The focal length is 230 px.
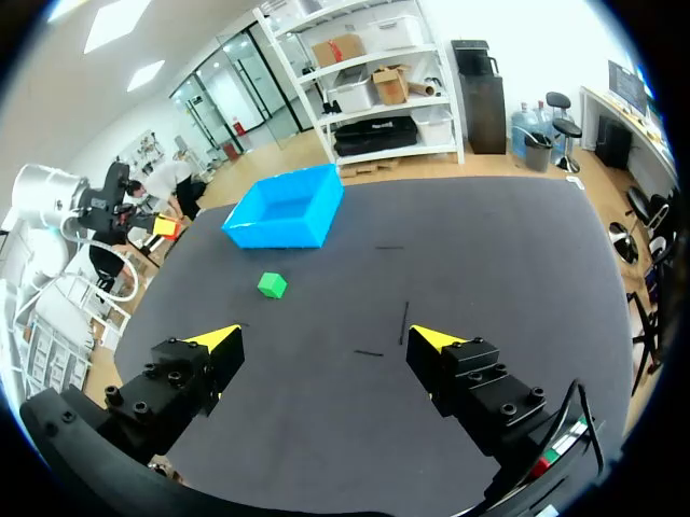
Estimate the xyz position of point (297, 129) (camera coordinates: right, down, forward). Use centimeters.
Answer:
(-59.6, -200.9, 335.1)

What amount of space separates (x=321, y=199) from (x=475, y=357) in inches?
14.26

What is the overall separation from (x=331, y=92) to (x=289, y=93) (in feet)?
7.47

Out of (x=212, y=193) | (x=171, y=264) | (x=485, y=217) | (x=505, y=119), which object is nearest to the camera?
(x=485, y=217)

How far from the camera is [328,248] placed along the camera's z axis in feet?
1.30

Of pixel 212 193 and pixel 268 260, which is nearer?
pixel 268 260

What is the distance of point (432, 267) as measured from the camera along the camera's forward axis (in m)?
0.29

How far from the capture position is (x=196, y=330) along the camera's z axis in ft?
1.25

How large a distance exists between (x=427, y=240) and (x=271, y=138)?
13.158 feet

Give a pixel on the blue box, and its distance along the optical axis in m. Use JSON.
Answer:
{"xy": [278, 231], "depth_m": 0.394}

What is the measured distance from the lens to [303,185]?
1.629ft

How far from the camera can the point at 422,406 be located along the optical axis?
18.6 cm

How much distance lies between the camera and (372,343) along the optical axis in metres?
0.26

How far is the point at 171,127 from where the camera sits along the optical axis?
3.43 meters

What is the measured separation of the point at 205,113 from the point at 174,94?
1214 mm

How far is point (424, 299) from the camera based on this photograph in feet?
0.88

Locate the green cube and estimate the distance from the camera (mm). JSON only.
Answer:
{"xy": [272, 282], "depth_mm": 351}

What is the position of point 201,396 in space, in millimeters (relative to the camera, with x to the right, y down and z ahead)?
(-48, 53, 60)

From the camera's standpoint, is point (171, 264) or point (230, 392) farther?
point (171, 264)
